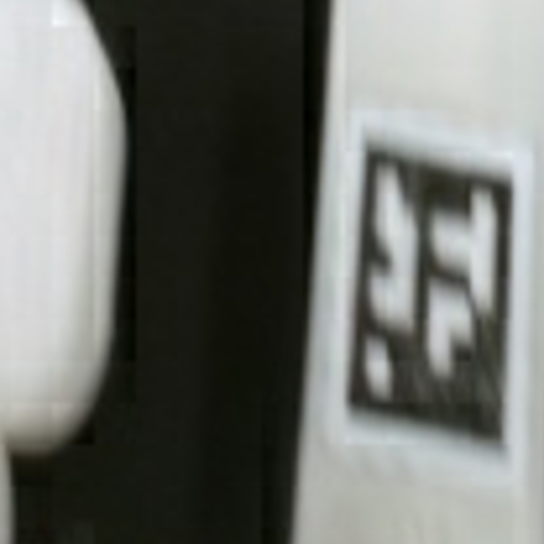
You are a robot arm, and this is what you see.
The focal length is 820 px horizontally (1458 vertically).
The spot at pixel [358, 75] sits 0.108 meters from the camera.
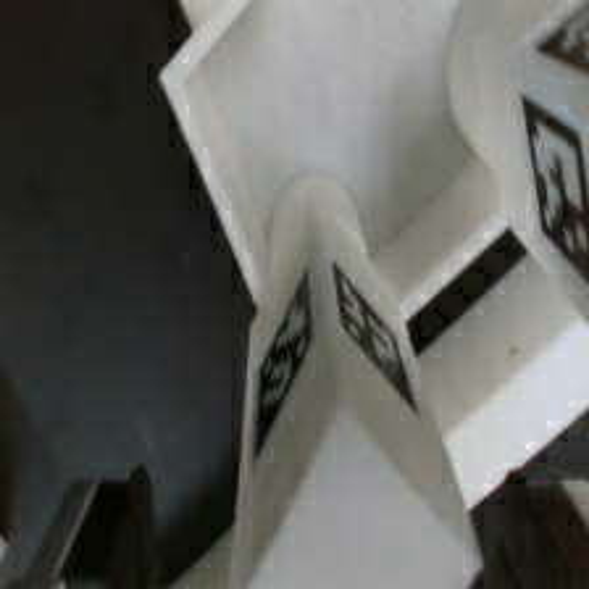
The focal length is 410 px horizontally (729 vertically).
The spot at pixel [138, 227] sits 0.147 meters from the camera.
